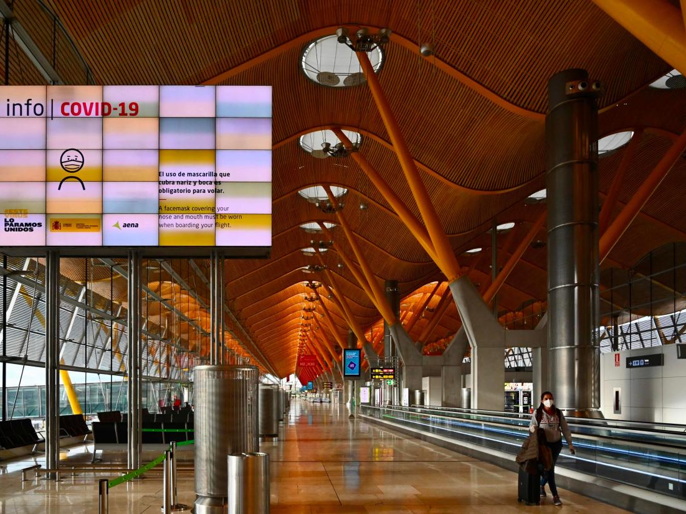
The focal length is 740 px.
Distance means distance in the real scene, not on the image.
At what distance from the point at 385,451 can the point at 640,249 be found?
2991cm

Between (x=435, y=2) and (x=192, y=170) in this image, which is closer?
(x=192, y=170)

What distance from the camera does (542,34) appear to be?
2008 cm

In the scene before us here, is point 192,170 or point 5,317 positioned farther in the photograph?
point 5,317

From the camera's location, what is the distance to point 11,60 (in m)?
15.3

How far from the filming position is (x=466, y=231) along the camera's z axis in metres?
36.9

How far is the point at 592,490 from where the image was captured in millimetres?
10719

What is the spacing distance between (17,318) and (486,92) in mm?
14979

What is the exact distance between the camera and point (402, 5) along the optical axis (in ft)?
69.1

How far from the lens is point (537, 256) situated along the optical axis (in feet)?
169

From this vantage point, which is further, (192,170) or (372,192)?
(372,192)

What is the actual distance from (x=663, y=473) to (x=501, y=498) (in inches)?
89.5

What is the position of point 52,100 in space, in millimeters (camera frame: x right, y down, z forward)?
(-4669, -2514, 11820)

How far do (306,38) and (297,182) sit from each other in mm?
15186

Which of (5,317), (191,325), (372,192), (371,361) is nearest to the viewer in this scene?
(5,317)

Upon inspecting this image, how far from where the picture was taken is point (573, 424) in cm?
1291

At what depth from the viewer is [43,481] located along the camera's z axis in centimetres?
1192

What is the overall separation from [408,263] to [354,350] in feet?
26.4

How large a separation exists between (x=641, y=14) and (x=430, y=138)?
1996 cm

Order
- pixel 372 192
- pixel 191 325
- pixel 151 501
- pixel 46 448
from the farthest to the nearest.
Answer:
pixel 191 325, pixel 372 192, pixel 46 448, pixel 151 501

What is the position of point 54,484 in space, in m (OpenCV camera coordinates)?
(-4.52, 3.57, 11.54)

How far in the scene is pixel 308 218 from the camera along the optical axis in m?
44.2

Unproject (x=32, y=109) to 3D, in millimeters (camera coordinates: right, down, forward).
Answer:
(-4932, -2348, 11687)
